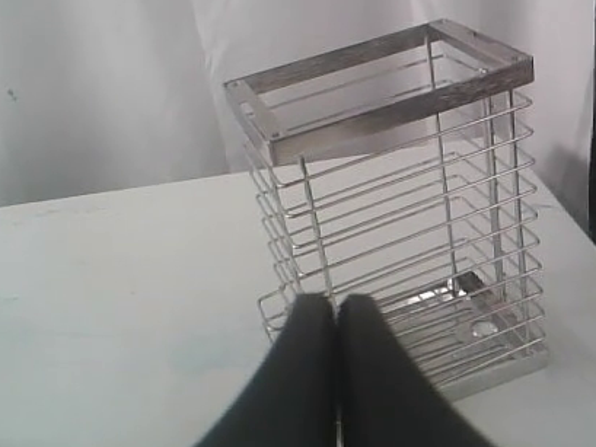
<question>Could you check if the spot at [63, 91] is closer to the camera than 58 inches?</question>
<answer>Yes.</answer>
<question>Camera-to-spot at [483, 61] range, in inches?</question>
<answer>The depth is 15 inches.</answer>
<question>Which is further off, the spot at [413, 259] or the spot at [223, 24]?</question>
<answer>My answer is the spot at [223, 24].</answer>
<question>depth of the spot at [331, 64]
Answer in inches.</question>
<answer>It's about 17 inches away.</answer>
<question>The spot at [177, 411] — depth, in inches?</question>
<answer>Somewhere near 20 inches.</answer>
